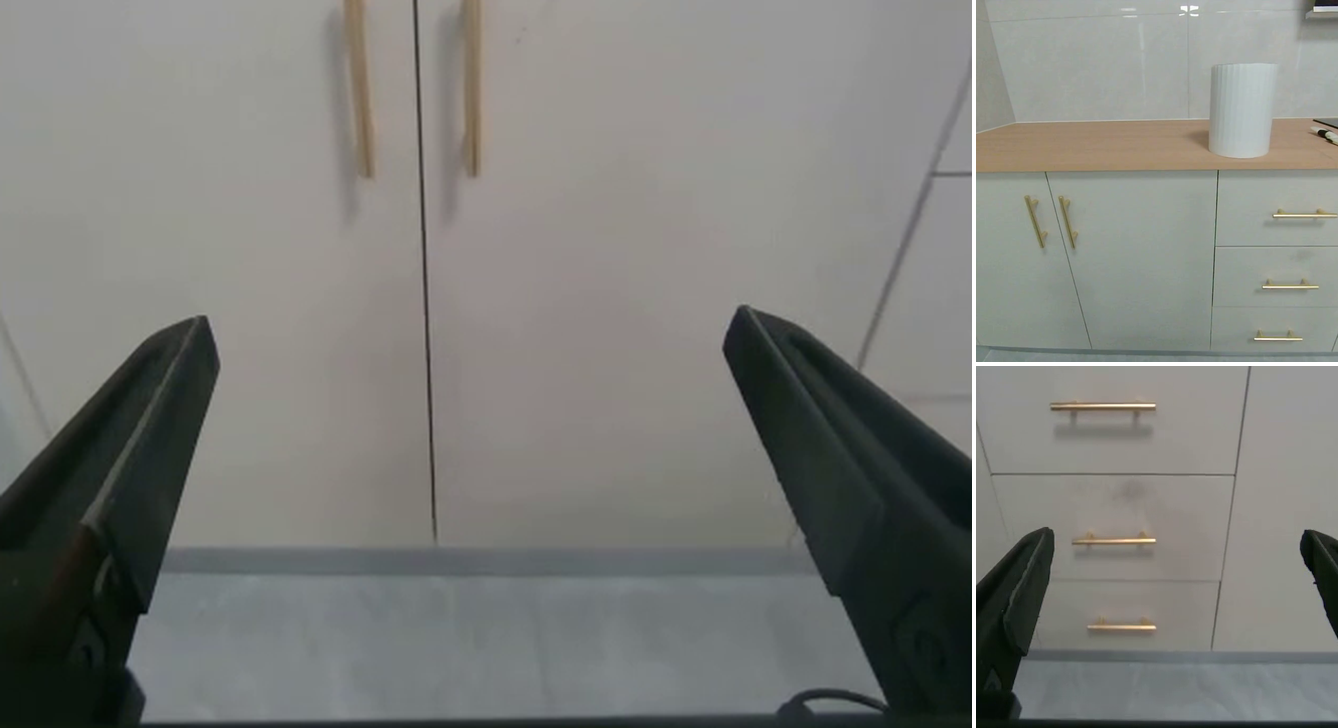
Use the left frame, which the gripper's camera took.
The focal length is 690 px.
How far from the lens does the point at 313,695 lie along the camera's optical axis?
0.793 metres

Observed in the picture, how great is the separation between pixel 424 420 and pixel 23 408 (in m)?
0.417

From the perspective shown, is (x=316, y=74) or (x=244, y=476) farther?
(x=244, y=476)

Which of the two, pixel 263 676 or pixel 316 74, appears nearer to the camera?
pixel 316 74

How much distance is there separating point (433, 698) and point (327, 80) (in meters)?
0.676

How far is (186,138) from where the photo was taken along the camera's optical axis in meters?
0.524

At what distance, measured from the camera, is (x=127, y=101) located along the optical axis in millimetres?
504

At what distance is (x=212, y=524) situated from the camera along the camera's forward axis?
78.4cm

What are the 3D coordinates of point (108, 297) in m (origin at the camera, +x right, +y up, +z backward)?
(-0.348, 0.062, -0.601)

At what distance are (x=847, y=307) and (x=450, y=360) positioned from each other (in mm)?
368

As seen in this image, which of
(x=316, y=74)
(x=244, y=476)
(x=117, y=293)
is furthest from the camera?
(x=244, y=476)

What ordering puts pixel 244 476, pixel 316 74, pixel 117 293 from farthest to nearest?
pixel 244 476, pixel 117 293, pixel 316 74

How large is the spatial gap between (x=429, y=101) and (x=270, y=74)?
0.396ft

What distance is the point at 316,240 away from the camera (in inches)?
22.93

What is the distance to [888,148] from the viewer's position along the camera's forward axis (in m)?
0.567

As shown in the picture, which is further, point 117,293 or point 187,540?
point 187,540

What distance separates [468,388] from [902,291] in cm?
40.3

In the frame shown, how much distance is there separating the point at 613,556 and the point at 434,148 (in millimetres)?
599

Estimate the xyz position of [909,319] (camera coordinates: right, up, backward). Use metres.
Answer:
(0.389, 0.040, -0.664)

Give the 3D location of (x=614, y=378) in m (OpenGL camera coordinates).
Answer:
(0.125, -0.014, -0.687)

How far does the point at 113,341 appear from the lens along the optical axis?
2.060ft

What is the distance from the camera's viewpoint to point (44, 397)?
66.0 centimetres

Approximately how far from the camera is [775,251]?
0.614m
